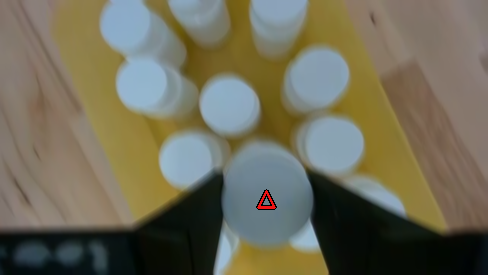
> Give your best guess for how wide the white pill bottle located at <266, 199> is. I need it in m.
about 0.034 meters
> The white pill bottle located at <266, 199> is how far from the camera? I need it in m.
about 0.093 meters
